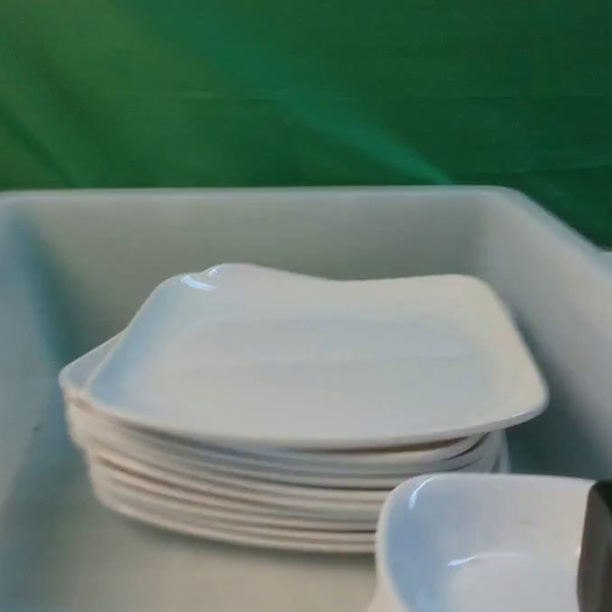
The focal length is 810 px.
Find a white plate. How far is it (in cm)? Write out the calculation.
Position in the image: (298, 363)
Edges: (107, 358), (534, 363)
Span in pixels = sqrt((534 - 107)**2 + (363 - 358)**2) = 427 px
Real span ~ 24.5 cm
Distance from the camera = focal length * real span / span in pixels = 810 * 24.5 / 427 = 46.5 cm
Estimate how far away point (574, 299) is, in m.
0.497
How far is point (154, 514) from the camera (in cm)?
44.6
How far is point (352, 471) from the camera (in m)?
0.396
